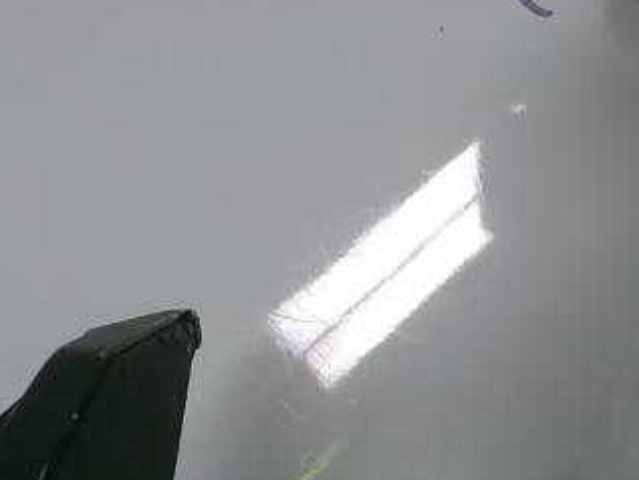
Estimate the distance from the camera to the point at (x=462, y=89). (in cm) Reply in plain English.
16.4 cm.
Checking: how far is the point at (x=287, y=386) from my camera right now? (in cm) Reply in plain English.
It's roughly 13.4 cm from the lens.
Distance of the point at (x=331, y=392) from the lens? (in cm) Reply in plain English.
I'd say 13.5 cm.
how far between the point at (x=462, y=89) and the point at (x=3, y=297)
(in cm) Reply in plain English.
That's roughly 9.5 cm.
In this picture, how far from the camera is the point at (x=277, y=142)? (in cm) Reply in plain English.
15.3 cm or so.
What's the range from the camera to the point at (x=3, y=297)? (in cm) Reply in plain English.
Around 13.4 cm.
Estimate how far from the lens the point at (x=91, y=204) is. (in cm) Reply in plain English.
Maybe 14.4 cm.
